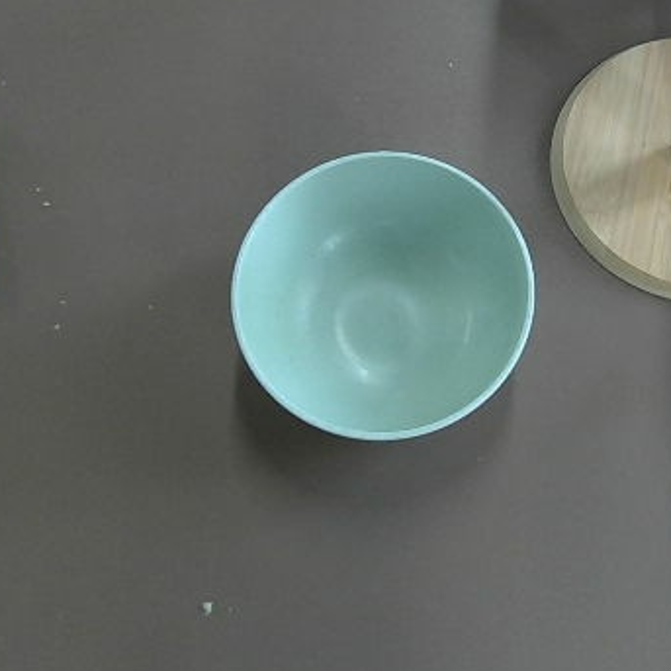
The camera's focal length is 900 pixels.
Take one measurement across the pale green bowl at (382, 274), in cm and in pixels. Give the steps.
Real size ≈ 13.3 cm
Opposite edges: (231, 296), (533, 296)
Size in pixels = 533 - 231 = 302 px
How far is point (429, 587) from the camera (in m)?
0.414
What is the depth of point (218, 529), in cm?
42.1
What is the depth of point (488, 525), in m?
0.423
